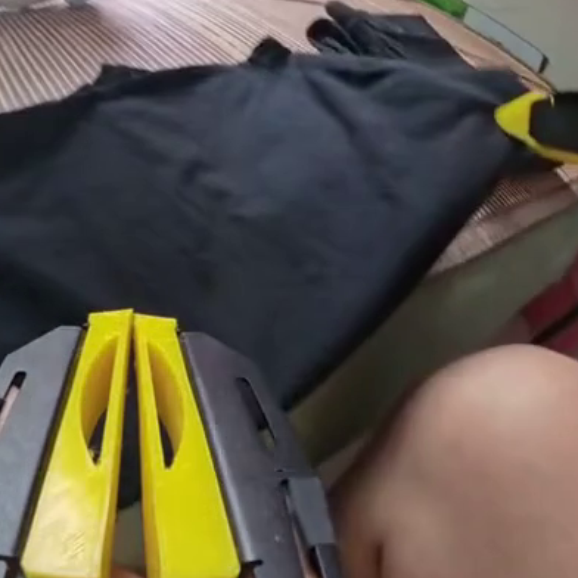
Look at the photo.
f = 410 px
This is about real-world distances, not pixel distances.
d(the spot at pixel (x=214, y=521), the spot at pixel (x=494, y=261))	18 inches
the spot at pixel (x=39, y=283)-the spot at pixel (x=392, y=320) closer to camera	the spot at pixel (x=39, y=283)
the spot at pixel (x=269, y=478) depth value	3 inches
camera depth of the spot at pixel (x=494, y=261)	17 inches
nearer to lens (the spot at pixel (x=214, y=521) / the spot at pixel (x=93, y=289))	the spot at pixel (x=214, y=521)
